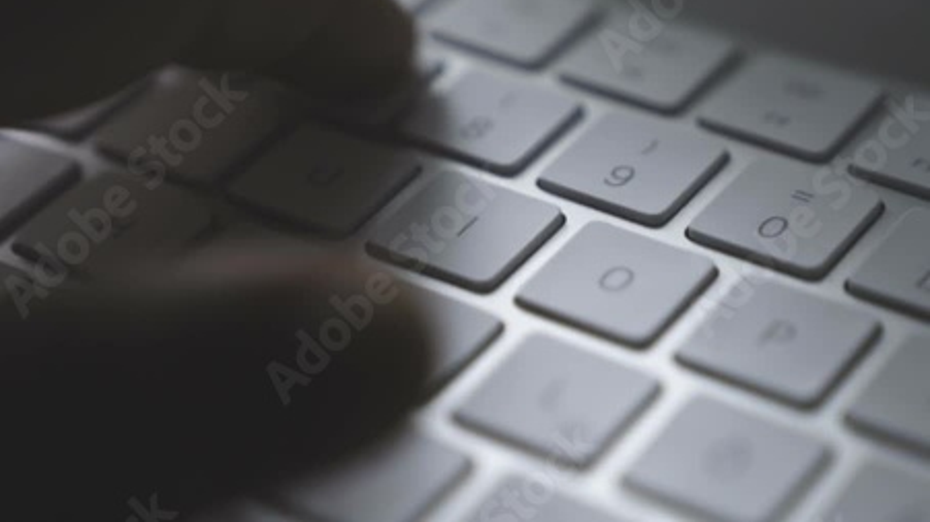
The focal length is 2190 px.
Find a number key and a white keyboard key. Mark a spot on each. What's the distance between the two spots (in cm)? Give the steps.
Number key: at (634, 168), depth ≈ 24.4 cm
White keyboard key: at (782, 343), depth ≈ 22.0 cm
Difference across the image ≈ 2.2 cm
Depth difference = 24.4 − 22.0 = 2.4 cm
Total distance = √(difference across the image² + depth difference²) = √(2.2² + 2.4²) = 3.3 cm
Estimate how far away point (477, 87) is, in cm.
26.0
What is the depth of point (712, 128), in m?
0.250
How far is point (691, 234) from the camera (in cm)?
23.5
